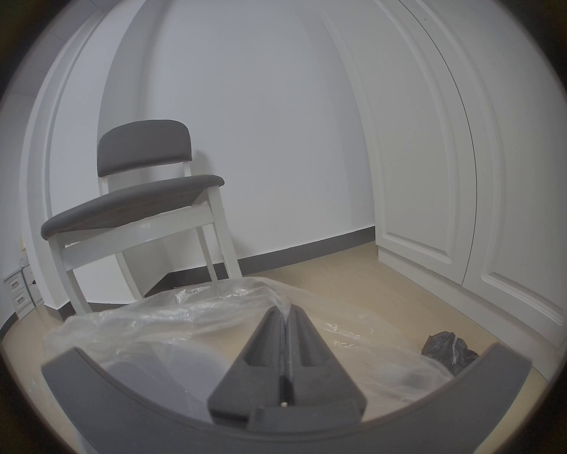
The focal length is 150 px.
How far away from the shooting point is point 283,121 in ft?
2.157

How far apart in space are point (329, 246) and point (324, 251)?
39 millimetres

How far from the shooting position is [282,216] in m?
0.749

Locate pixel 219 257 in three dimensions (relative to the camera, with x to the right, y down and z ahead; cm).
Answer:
(-32.8, 14.9, 73.3)

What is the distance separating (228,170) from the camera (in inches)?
26.20

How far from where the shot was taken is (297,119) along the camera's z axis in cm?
66.4

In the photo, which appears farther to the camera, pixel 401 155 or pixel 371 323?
pixel 401 155

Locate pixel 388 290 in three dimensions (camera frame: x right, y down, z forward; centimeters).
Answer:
(36.5, 21.7, 44.9)

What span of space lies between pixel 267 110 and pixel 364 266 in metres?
0.869

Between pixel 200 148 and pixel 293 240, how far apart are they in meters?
0.649

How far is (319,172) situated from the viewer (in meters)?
0.735

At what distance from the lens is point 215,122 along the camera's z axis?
606 mm

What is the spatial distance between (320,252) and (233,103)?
2.940 ft

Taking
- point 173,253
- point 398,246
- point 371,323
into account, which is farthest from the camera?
point 173,253

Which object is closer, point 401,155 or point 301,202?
point 401,155

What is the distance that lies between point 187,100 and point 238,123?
1.056 feet

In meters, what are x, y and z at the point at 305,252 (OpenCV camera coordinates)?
(0.115, 0.133, 0.802)

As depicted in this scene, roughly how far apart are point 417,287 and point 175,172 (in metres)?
1.117

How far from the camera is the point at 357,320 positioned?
0.355 meters

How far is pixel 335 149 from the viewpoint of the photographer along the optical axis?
723 mm

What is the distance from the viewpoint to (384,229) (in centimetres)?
54.8

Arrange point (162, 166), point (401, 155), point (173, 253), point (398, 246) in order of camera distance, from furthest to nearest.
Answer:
point (173, 253)
point (162, 166)
point (398, 246)
point (401, 155)
